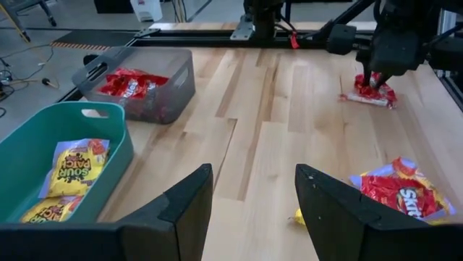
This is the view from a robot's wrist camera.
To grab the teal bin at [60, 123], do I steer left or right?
left
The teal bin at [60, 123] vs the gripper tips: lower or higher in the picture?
higher
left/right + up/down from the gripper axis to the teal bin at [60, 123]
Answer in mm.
left by 283 millimetres, down by 55 millimetres
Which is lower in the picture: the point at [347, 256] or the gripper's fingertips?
the point at [347, 256]
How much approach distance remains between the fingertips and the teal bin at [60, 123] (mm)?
249 millimetres
